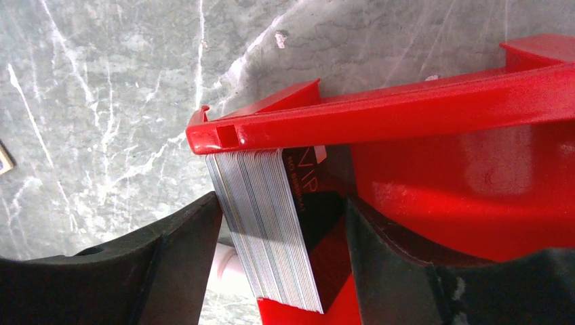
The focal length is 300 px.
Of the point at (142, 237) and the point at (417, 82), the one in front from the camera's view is the point at (142, 237).
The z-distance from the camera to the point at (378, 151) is 0.153 m.
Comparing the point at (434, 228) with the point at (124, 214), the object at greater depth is the point at (124, 214).
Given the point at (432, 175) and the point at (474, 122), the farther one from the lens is the point at (432, 175).
